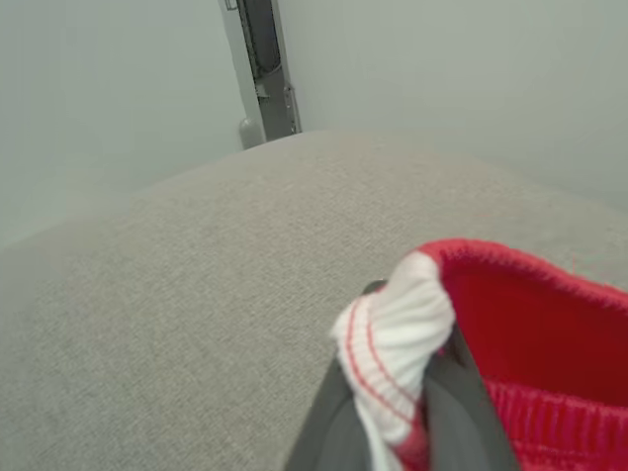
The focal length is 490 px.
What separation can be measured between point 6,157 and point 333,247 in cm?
62.6

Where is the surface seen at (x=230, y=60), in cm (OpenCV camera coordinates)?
(-13.7, -29.7, 87.0)

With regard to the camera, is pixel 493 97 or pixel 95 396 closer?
pixel 95 396

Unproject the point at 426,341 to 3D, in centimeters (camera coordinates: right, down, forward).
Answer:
(1.8, 1.7, 7.7)

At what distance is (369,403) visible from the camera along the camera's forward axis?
7.4 centimetres

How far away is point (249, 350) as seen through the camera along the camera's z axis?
0.877 ft

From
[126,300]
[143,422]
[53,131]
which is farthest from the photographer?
[53,131]

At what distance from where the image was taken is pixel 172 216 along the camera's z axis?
41.4 centimetres

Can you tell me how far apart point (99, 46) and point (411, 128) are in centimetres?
49.9

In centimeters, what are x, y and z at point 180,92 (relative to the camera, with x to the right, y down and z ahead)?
(-21.4, -23.3, 84.6)

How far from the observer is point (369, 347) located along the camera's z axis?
0.079 m

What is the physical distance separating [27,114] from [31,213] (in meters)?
0.150

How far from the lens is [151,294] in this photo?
0.326m

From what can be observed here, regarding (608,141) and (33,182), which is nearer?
(608,141)

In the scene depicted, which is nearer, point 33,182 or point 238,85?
point 33,182

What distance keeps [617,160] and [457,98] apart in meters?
0.266

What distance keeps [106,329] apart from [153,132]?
0.603 meters

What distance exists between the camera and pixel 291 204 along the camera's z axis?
1.303 feet

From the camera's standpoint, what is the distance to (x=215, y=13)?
32.40 inches

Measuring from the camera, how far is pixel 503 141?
72.0 cm

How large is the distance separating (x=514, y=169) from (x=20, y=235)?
759mm

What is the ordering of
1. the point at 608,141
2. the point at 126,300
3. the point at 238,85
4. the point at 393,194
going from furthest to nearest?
the point at 238,85 > the point at 608,141 > the point at 393,194 > the point at 126,300

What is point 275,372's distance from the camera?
25.1 centimetres
